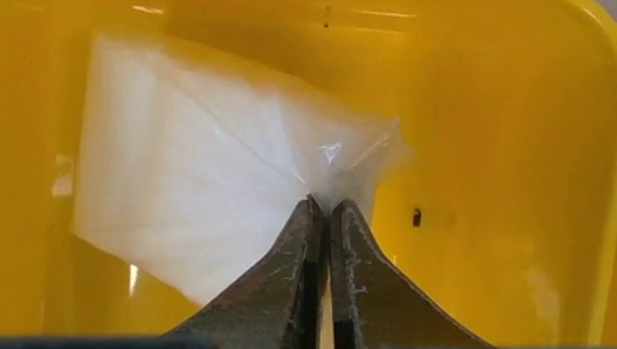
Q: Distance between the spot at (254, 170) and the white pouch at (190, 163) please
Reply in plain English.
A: Around 2cm, point to point.
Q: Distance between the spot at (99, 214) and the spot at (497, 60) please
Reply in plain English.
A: Around 13cm, point to point.
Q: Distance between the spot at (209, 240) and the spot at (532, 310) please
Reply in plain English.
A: Around 8cm, point to point.
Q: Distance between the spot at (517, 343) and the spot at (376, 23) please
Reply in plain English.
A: Around 12cm, point to point.
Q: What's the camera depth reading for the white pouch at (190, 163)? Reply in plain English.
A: 17cm.
